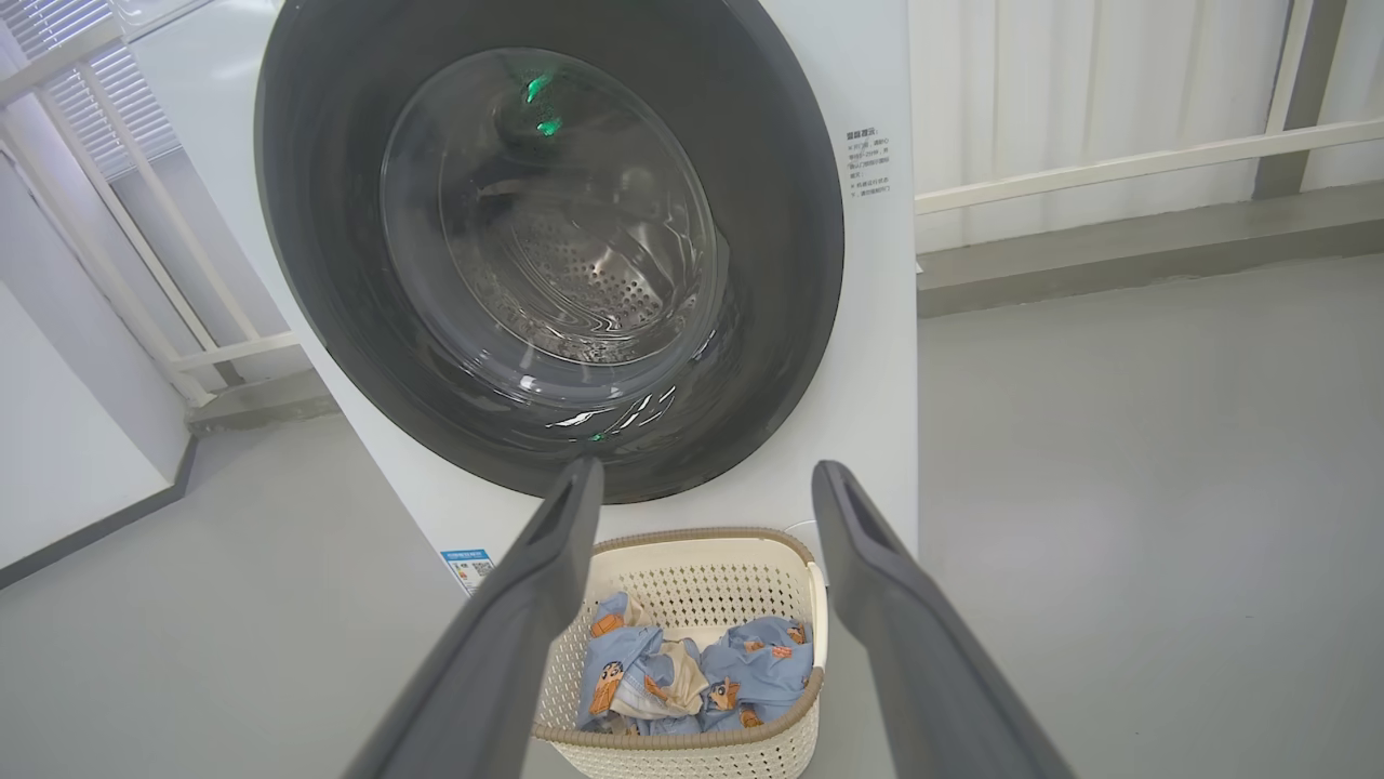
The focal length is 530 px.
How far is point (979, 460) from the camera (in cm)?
80.7
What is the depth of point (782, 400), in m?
0.452
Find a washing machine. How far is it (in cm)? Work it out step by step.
Position in the image: (564, 196)
Edge pixels: (271, 295), (914, 295)
Span in pixels = 914 - 271 = 643 px
Physical span ≈ 60.0 cm
Depth = focal length × physical span / span in pixels = 530 × 60.0 / 643 = 49.5 cm
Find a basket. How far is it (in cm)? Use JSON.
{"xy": [718, 577], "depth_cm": 62.7}
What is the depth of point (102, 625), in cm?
98.2
